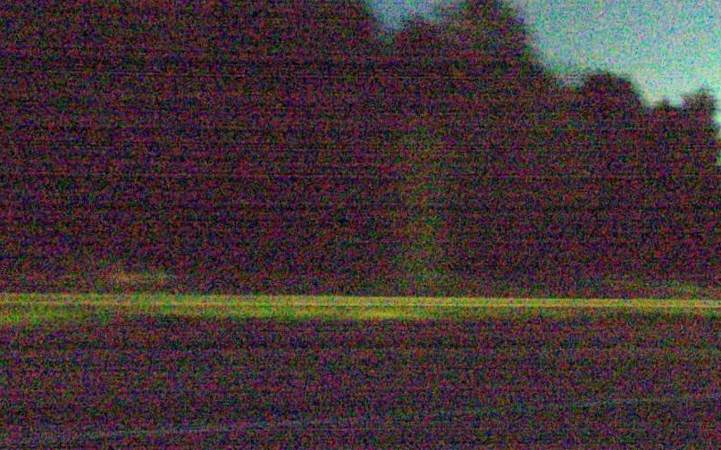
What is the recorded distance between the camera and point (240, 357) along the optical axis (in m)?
9.99

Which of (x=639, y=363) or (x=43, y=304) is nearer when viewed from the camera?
(x=639, y=363)

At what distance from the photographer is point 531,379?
11.3m

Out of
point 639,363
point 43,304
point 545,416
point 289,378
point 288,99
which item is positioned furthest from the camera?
point 288,99

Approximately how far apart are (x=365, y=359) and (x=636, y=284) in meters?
35.3

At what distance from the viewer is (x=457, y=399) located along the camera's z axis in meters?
10.4

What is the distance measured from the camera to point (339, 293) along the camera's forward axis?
36.5 m

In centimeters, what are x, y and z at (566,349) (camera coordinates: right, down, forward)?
(282, 163, 1169)

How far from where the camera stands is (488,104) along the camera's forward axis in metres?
54.7

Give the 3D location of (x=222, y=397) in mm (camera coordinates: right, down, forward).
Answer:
(-1453, 1802, 9714)

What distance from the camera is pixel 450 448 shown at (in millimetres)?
7479

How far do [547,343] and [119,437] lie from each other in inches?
228

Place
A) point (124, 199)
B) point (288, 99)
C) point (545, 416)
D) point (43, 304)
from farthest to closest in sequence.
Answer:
1. point (288, 99)
2. point (124, 199)
3. point (43, 304)
4. point (545, 416)

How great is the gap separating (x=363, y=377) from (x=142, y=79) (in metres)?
42.4

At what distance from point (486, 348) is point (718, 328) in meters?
4.13

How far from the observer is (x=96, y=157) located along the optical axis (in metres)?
51.7

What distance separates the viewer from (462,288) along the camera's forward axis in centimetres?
3876

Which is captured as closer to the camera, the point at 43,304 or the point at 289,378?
the point at 289,378

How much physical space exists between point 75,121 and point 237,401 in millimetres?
42219

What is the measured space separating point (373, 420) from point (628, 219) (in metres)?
61.6

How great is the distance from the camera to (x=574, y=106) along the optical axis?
196 feet

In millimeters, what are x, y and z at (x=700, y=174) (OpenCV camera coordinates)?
(28784, -4220, 71655)

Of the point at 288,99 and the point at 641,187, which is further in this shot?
the point at 641,187
